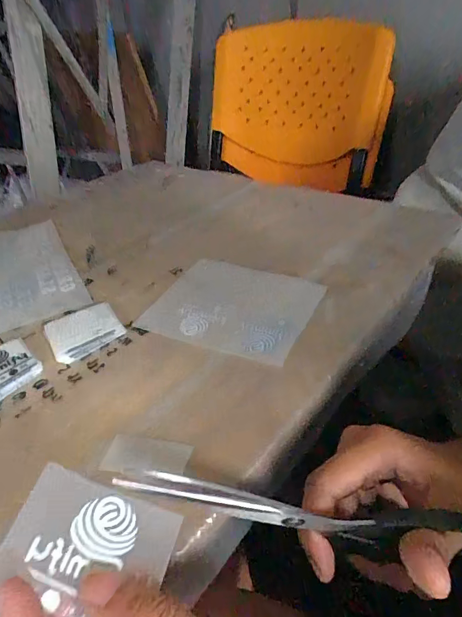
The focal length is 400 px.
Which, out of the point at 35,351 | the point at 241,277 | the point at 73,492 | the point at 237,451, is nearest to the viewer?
the point at 73,492

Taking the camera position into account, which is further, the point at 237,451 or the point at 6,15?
the point at 6,15

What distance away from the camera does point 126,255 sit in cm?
45.6

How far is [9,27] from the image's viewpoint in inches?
37.75

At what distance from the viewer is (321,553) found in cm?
20.1

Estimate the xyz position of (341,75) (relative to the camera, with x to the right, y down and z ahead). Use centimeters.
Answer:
(24.8, -52.3, 89.1)

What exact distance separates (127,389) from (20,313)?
16.0cm

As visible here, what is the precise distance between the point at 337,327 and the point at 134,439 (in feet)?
0.58

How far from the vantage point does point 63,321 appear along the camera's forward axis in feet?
1.17

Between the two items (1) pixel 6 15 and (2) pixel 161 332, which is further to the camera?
(1) pixel 6 15

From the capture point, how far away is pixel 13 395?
29.6 cm

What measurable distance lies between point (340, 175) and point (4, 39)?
3.006 feet

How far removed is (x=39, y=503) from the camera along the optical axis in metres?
0.15

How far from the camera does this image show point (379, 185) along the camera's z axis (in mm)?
940

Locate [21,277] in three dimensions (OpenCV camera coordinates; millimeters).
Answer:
(-230, -34, 435)

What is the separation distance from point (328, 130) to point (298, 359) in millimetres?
866

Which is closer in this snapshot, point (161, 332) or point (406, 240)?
point (161, 332)

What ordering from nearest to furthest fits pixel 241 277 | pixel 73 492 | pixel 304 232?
pixel 73 492 < pixel 241 277 < pixel 304 232

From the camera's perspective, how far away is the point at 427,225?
44.1cm

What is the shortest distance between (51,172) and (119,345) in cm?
99.5

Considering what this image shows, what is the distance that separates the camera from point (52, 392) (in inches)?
11.67

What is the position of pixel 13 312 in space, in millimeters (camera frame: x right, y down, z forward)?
(-207, 4, 378)

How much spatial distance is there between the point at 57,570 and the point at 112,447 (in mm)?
104
